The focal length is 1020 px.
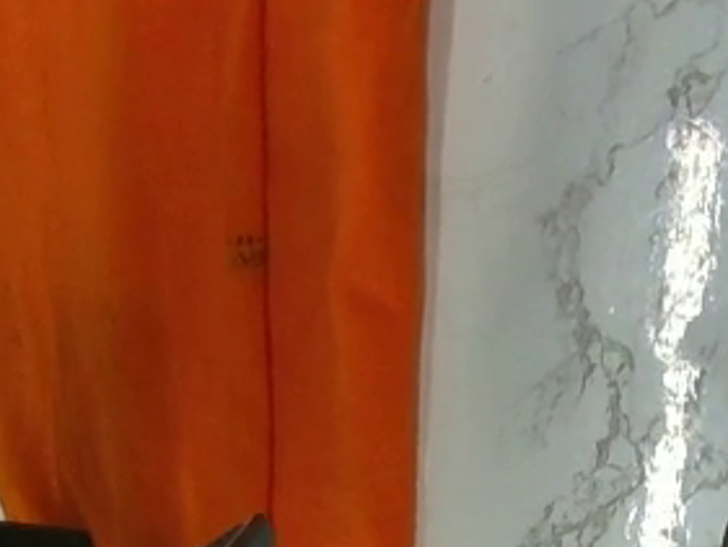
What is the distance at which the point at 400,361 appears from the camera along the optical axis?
239mm

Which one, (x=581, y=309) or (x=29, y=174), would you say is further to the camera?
(x=29, y=174)

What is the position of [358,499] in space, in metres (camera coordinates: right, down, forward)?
(-0.001, 0.056, 0.251)

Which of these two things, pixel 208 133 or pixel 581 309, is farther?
pixel 208 133

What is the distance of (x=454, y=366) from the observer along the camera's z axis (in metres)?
0.233

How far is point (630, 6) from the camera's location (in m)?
0.197

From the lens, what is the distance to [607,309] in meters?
0.208

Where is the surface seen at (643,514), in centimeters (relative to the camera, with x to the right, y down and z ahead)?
(6.0, 5.1, 20.8)

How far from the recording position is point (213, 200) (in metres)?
0.266

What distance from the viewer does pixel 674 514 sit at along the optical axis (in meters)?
0.203

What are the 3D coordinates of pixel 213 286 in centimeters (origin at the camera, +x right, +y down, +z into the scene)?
(-3.8, 0.4, 27.1)

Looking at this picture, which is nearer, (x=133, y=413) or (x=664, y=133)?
(x=664, y=133)

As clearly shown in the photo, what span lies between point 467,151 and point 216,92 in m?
0.069

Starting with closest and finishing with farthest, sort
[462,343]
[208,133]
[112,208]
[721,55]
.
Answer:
[721,55] → [462,343] → [208,133] → [112,208]

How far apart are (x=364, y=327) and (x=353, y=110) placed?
0.049 m

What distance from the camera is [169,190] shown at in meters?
0.275

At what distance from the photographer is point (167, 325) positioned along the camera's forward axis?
0.283 metres

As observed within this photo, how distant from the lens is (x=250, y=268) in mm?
262

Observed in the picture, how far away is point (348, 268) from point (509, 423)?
5.2cm

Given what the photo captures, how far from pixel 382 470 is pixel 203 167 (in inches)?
3.46

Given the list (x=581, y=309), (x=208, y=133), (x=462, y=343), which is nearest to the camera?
(x=581, y=309)

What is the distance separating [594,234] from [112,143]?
0.459 ft
